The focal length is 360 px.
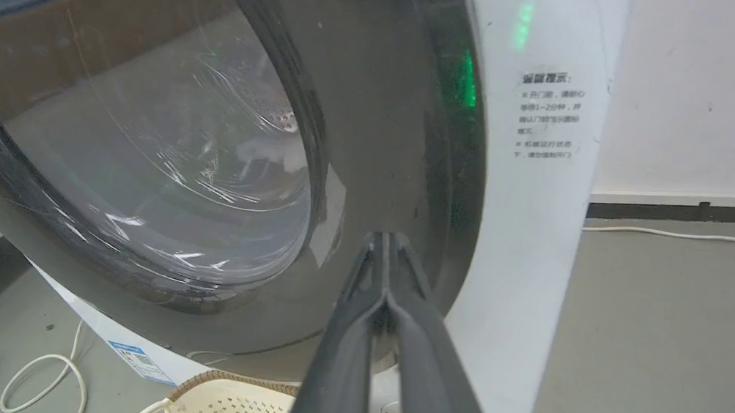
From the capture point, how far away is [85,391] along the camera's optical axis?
2.105ft

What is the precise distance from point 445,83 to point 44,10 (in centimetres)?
30.8

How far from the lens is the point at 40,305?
2.869ft

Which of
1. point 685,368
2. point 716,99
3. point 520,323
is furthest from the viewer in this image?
point 716,99

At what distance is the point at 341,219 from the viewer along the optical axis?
0.210 m

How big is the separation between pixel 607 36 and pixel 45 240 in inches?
18.81

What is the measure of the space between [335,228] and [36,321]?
1.014m

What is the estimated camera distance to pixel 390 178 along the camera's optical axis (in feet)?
0.592

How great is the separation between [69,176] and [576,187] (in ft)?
1.397

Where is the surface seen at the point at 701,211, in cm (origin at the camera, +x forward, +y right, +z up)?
(71.1, 69.9, -1.0)

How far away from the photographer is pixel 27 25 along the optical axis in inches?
10.61

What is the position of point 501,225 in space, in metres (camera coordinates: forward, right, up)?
(0.227, 0.086, -0.012)

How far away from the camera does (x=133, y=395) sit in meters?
0.621

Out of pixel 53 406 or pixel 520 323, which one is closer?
pixel 520 323

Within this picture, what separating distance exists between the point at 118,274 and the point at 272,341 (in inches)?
7.09

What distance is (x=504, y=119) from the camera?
190 millimetres

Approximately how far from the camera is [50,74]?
0.985ft

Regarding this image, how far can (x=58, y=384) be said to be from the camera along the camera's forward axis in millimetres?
665

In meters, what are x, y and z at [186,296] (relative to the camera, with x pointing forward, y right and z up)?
(0.341, -0.173, -0.086)

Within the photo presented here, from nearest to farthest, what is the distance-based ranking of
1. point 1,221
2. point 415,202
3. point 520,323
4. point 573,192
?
1. point 415,202
2. point 573,192
3. point 520,323
4. point 1,221

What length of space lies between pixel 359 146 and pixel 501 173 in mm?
87

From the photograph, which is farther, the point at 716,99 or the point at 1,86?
the point at 716,99

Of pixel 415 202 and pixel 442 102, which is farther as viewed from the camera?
pixel 415 202
